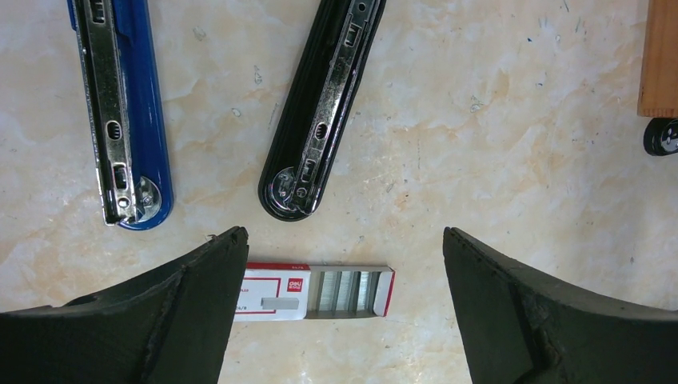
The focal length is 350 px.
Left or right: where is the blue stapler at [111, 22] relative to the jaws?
Left.
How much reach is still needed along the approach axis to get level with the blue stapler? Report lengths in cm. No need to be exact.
8 centimetres.
